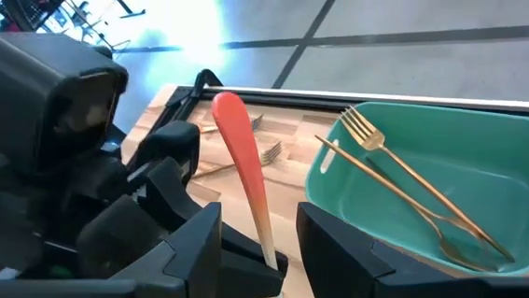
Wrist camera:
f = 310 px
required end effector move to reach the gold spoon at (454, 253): 0.204 m right; 0.129 m down; 0.154 m forward
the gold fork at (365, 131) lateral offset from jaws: 0.140 m right
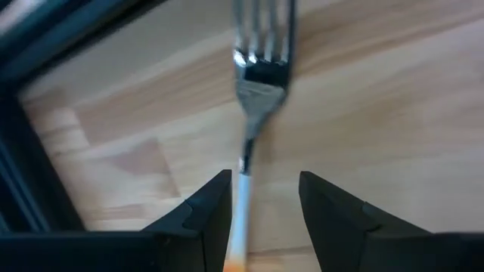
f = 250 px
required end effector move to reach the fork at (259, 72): 0.003 m left; 0.046 m up; 0.015 m forward
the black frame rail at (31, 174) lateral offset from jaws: 0.158 m left
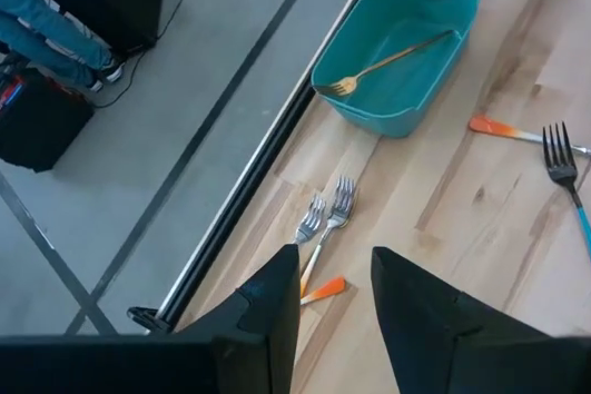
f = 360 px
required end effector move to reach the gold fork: 0.094 m right; 0.062 m up; 0.410 m forward
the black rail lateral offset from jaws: 0.102 m left
